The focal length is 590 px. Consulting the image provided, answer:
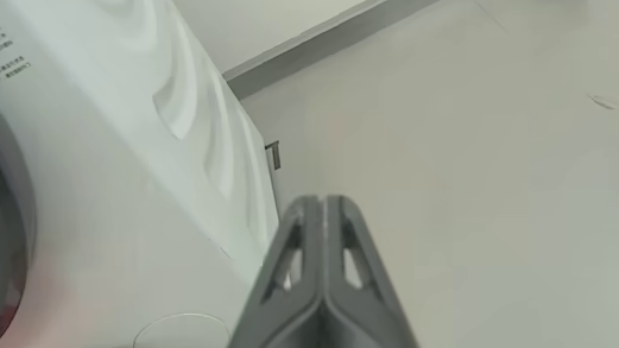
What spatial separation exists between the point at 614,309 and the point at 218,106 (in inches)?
22.59

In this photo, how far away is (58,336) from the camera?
0.593 m

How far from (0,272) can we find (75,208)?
0.270ft

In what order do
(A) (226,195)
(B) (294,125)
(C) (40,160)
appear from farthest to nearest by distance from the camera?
(B) (294,125) → (A) (226,195) → (C) (40,160)

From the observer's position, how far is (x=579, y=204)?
2.147ft

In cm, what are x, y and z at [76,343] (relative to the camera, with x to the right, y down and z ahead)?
(-24.7, 18.0, 60.3)

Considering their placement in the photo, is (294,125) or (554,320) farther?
(294,125)

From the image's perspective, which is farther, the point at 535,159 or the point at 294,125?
the point at 294,125

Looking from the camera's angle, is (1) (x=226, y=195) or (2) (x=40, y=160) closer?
(2) (x=40, y=160)

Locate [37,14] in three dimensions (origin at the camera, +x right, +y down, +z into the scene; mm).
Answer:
(-205, -120, 441)

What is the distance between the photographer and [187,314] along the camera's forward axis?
615mm

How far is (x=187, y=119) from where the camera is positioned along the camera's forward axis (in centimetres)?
68.4

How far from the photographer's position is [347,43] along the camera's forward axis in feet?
3.958

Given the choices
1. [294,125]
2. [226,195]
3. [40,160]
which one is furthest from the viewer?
[294,125]

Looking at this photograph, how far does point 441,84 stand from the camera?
0.951 meters

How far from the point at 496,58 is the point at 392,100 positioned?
6.82 inches

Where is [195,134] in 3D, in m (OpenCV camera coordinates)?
(-0.134, -0.045, 0.681)

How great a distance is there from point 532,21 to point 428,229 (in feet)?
1.438

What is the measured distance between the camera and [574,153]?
28.11 inches

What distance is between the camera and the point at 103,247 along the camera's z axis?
54.9 cm

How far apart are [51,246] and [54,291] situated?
0.056 metres

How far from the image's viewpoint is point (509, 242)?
2.163 feet

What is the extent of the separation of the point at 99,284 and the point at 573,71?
2.222ft
